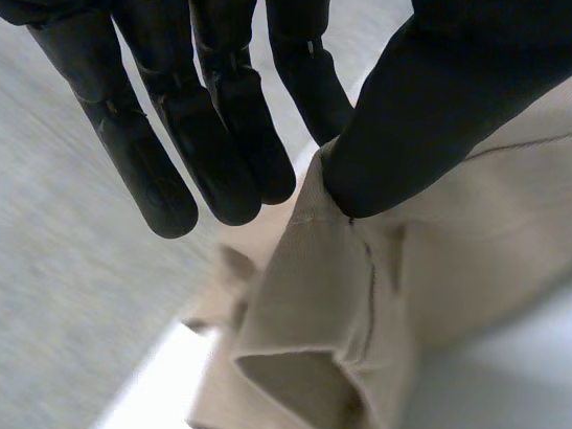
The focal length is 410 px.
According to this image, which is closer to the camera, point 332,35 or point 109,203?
point 109,203

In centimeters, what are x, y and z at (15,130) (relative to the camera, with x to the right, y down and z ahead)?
(-36.6, -11.4, 55.2)

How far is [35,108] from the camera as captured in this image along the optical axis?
0.567m

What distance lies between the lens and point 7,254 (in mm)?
528

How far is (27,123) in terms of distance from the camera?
560 millimetres

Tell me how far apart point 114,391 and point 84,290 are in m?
0.149

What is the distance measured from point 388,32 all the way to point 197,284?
66.2 cm

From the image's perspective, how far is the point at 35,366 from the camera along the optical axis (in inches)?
20.67

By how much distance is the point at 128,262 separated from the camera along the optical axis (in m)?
0.595

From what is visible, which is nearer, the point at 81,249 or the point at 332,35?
the point at 81,249

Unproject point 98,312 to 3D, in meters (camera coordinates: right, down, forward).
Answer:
(-0.263, 0.138, 0.568)

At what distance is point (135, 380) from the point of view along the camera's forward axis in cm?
56.3

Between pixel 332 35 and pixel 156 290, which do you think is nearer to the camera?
pixel 156 290

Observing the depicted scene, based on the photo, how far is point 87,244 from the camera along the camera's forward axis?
0.573 metres

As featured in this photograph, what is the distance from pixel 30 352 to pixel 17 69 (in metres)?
0.383

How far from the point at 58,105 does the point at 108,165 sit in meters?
0.106

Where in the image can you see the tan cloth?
(314, 321)

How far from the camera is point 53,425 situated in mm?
526
